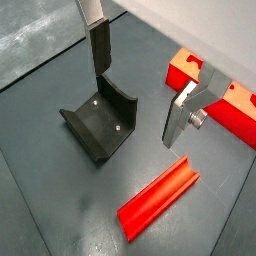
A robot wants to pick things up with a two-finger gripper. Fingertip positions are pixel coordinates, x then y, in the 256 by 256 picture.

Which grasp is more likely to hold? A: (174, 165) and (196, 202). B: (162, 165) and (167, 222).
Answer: B

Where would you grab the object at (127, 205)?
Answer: [[148, 178], [170, 217]]

